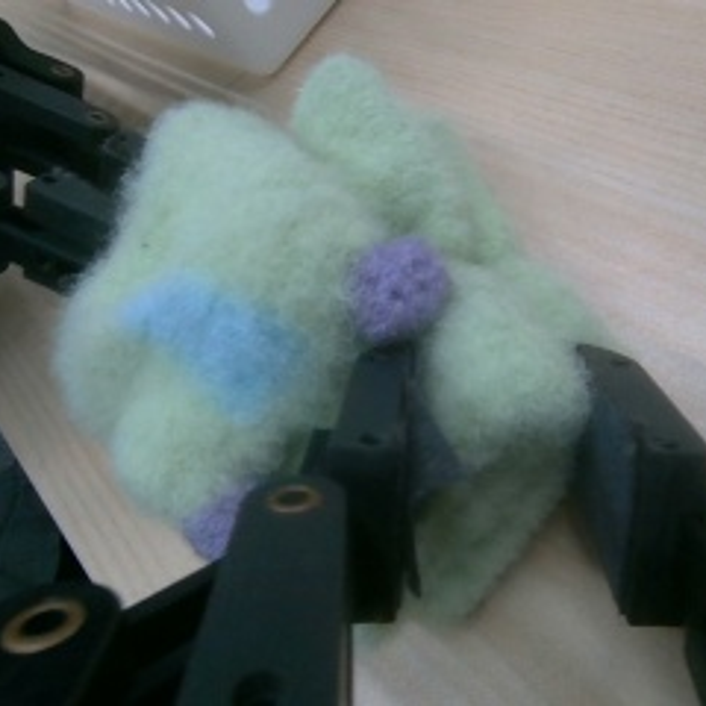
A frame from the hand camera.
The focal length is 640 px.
(1) Which way, right or left, should you tell someone standing in front of the camera and facing it to turn so the face mitten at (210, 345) is straight ahead?
A. left
B. right
Solution: B.
(2) Which vertical edge of the picture, left or right, is nearest to the face mitten?
A. left
B. right
Solution: A.
